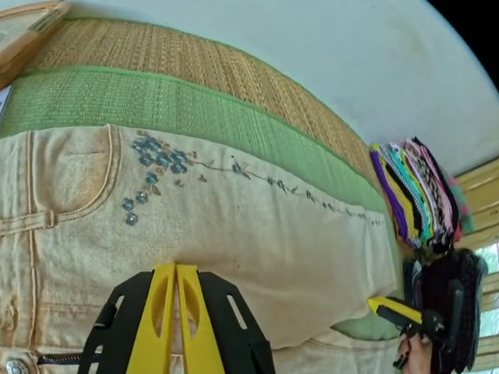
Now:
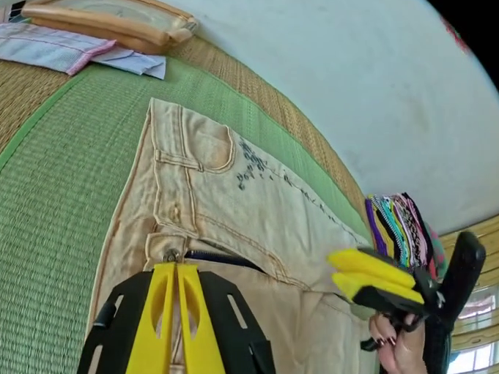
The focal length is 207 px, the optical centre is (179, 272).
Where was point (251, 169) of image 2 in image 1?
[155, 180]
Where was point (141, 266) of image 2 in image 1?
out of view
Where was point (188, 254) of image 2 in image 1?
[39, 364]
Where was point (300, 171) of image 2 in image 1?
[262, 150]
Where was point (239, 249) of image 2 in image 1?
hidden
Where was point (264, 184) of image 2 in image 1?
[183, 197]
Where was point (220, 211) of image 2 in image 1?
[86, 281]
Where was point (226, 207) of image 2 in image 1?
[95, 271]
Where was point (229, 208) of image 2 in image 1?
[102, 271]
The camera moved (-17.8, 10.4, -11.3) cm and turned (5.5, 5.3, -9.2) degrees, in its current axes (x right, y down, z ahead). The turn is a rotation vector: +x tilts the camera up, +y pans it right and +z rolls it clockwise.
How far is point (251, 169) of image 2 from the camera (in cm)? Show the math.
Same point in image 1: (155, 180)
Lens distortion: too large to triangulate
Depth by eye ~ 35.7 cm
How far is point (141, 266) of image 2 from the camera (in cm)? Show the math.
Same point in image 1: out of view, so can't triangulate
Depth by eye ~ 22.9 cm
